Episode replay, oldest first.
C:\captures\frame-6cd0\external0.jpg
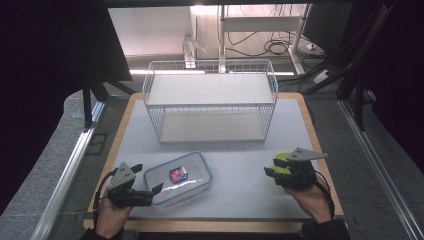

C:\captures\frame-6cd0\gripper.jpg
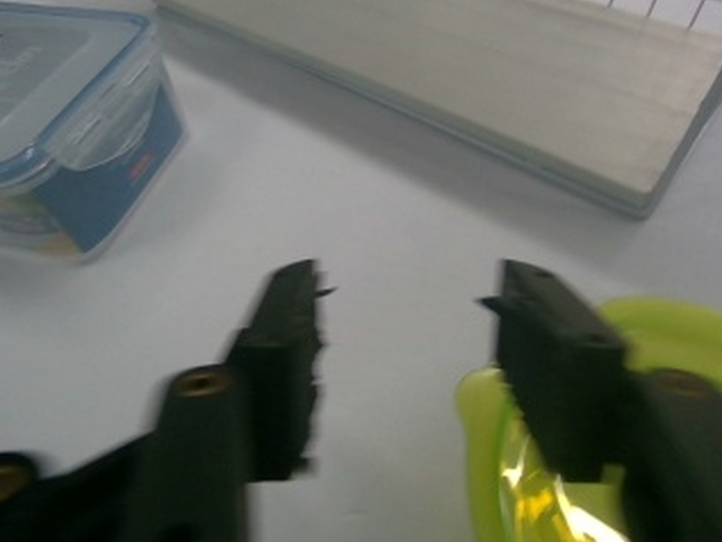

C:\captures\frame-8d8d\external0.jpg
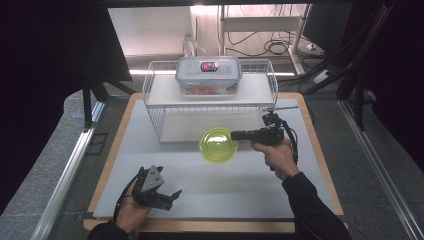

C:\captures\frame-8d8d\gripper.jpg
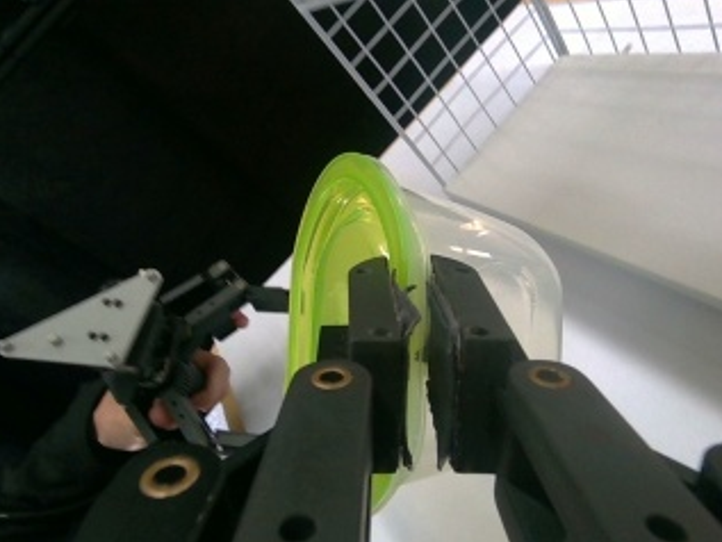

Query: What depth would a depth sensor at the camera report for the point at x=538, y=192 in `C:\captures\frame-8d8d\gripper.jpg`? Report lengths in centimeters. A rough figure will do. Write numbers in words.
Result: thirty-three centimetres
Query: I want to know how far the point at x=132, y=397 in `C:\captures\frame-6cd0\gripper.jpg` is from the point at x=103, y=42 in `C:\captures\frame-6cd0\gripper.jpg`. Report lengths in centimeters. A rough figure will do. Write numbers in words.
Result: seventeen centimetres
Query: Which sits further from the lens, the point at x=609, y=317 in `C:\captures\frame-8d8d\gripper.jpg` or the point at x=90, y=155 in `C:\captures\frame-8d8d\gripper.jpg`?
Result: the point at x=90, y=155 in `C:\captures\frame-8d8d\gripper.jpg`
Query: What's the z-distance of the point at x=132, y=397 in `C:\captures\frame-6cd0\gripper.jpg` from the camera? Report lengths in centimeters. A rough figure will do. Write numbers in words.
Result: twenty-one centimetres
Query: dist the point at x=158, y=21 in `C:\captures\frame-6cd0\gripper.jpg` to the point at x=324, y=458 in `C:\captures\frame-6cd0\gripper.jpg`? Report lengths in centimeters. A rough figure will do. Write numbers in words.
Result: thirty-six centimetres
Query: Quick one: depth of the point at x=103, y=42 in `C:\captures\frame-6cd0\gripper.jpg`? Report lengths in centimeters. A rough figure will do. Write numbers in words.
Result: twenty-four centimetres
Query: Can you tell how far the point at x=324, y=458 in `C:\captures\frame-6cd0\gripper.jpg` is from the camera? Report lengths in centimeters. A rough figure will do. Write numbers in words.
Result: eighteen centimetres
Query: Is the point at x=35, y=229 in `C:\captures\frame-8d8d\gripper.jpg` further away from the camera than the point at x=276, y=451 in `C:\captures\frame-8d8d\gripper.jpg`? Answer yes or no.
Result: yes
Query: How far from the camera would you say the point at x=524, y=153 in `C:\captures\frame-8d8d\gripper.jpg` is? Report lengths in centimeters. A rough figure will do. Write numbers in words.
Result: thirty-six centimetres
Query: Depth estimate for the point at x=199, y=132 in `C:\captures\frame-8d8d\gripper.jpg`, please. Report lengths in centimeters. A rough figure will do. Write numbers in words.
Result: one hundred sixteen centimetres
